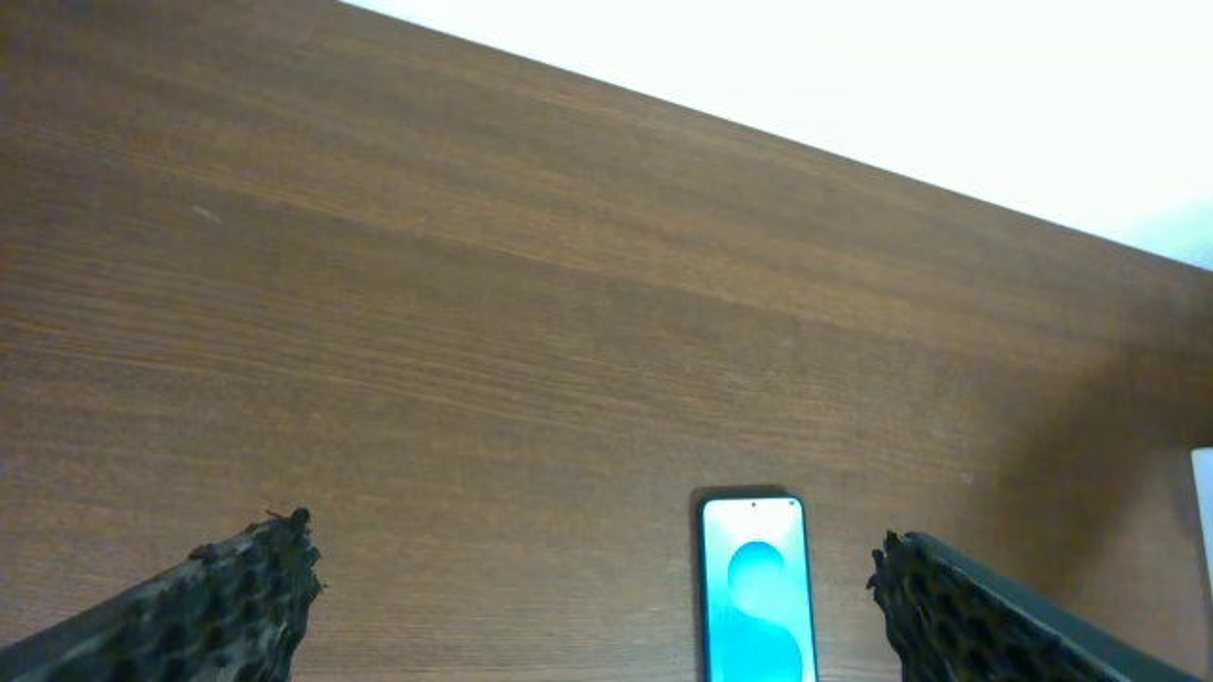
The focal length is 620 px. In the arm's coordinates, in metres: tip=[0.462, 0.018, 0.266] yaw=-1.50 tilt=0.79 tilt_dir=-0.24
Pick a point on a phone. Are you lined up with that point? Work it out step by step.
Phone: pixel (755, 593)
Where the gripper would land if lowered vertically: (459, 528)
Offset right in the picture ≈ 0.186 m
Offset up in the picture ≈ -0.039 m
Picture right, in the arm's axes = (cos(yaw), sin(yaw)) = (cos(-1.50), sin(-1.50)) = (0.071, -0.997)
Picture up, in the arm's axes = (-sin(yaw), cos(yaw)) = (0.997, 0.071)
Move = offset right × picture right + offset up × picture up = 0.186 × (0.071, -0.997) + (-0.039) × (0.997, 0.071) = (-0.026, -0.188) m
Target = tip + move = (0.462, 0.018) + (-0.026, -0.188) = (0.436, -0.170) m
Distance to move = √((-0.026)² + (-0.188)²) = 0.190 m
Lined up (within 0.02 m)? 0.190 ≥ 0.02, so no
